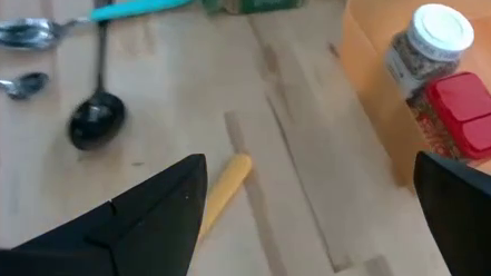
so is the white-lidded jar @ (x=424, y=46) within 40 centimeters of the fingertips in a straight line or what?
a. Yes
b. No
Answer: a
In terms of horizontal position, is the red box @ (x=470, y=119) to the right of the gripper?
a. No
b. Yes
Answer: b
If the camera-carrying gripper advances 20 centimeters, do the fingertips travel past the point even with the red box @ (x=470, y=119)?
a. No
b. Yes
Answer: b
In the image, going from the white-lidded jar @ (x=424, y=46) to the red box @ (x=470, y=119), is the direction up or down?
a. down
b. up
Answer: a
